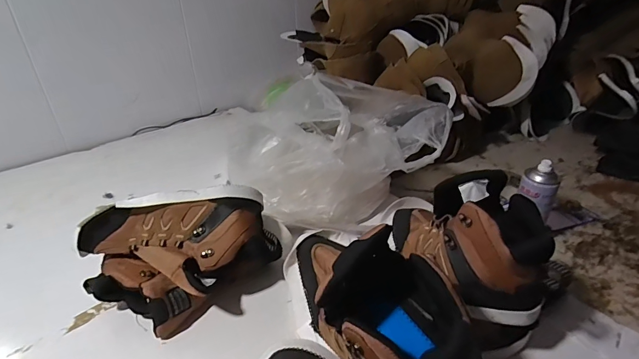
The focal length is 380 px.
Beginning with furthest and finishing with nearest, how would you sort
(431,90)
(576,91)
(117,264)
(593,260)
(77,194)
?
1. (576,91)
2. (431,90)
3. (77,194)
4. (593,260)
5. (117,264)

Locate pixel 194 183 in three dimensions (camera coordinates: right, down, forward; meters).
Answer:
(-0.297, 0.010, 0.907)

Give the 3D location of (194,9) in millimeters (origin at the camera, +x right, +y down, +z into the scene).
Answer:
(-375, -511, 1141)

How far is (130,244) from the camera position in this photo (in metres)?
0.562

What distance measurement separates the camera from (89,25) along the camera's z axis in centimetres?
101.1

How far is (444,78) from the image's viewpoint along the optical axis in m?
0.957

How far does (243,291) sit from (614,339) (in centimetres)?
53.7

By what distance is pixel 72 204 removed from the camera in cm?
85.3

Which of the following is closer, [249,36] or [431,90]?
[431,90]

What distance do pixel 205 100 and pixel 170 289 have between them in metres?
0.837

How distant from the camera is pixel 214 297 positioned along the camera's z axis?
603 millimetres

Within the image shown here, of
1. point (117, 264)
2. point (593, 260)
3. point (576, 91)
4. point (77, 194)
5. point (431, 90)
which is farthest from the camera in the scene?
point (576, 91)

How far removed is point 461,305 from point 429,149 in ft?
1.244

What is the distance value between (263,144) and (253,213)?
0.282 m

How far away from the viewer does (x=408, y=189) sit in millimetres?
948

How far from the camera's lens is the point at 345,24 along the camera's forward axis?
3.357ft

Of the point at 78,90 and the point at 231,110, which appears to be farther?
the point at 231,110

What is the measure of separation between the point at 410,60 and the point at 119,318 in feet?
2.801

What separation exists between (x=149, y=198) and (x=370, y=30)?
80.6cm

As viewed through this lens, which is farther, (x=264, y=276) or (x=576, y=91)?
(x=576, y=91)

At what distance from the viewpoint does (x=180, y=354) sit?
535 mm

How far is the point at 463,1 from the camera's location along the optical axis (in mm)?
1119

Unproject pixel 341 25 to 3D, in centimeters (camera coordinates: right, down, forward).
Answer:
(6.0, -41.4, 102.8)
